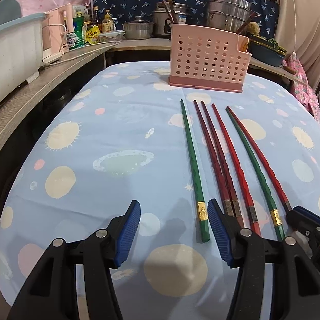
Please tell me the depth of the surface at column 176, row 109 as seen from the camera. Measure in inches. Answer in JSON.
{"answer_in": 10}

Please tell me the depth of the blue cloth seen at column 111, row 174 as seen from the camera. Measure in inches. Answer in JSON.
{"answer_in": 7}

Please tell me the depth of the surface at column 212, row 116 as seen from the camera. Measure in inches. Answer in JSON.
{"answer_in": 10}

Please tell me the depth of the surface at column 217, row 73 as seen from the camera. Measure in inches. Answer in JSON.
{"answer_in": 12}

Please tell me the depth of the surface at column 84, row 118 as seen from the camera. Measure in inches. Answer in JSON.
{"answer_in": 10}

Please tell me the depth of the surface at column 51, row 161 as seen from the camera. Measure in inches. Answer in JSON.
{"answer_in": 7}

